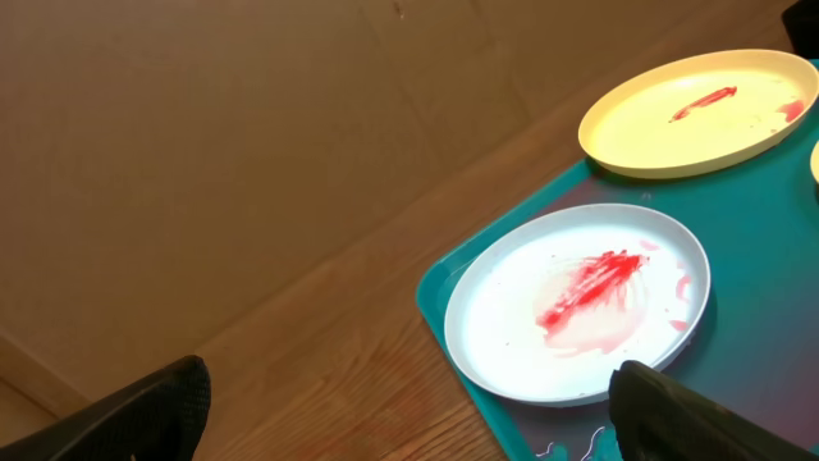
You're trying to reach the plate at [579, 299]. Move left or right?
Right
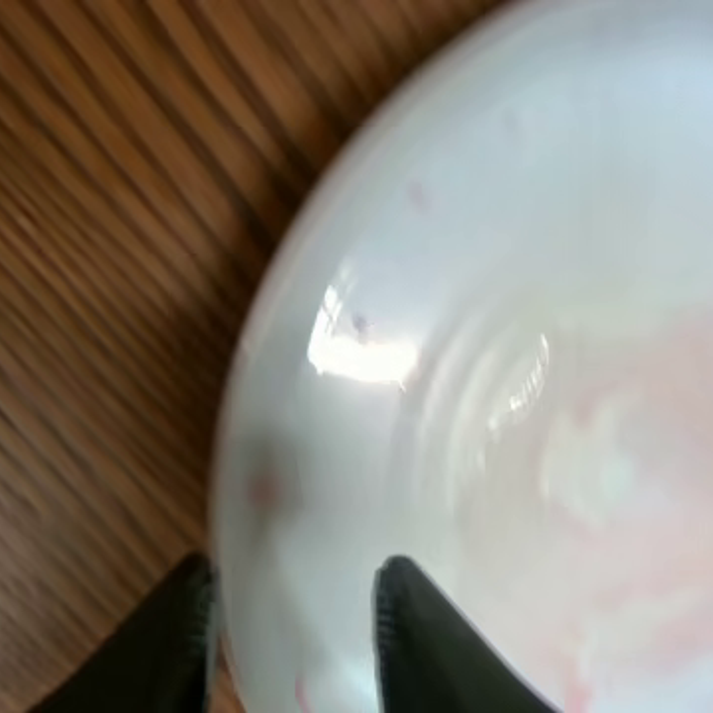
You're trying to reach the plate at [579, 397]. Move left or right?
Right
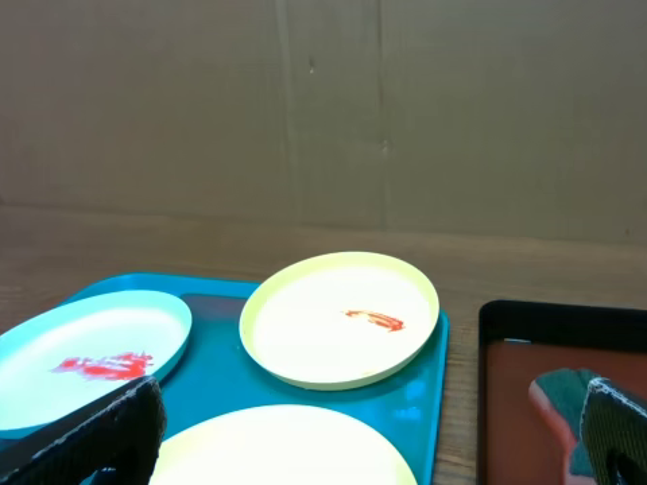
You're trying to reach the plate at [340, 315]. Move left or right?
Left
